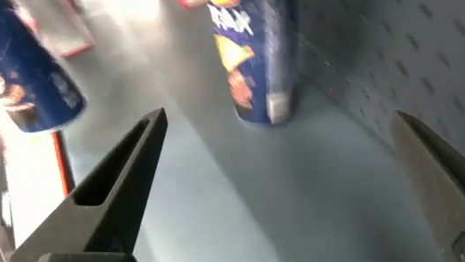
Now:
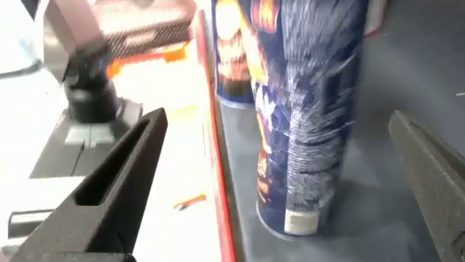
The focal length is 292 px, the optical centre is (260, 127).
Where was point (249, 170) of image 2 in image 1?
hidden
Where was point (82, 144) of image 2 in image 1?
out of view
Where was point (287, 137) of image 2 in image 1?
moved
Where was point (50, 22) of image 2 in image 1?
out of view
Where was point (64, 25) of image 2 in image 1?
out of view
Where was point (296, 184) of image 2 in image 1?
hidden
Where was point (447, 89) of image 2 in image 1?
hidden
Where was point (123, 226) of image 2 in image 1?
on the gripper
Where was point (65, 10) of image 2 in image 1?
out of view
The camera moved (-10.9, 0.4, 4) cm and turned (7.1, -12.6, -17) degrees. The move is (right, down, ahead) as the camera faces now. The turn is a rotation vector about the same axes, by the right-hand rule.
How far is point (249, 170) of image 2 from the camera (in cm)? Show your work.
In image 1: hidden, so can't triangulate
Estimated depth ~ 30.9 cm
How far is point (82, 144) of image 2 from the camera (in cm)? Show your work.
In image 1: out of view, so can't triangulate
Estimated depth ~ 47.4 cm
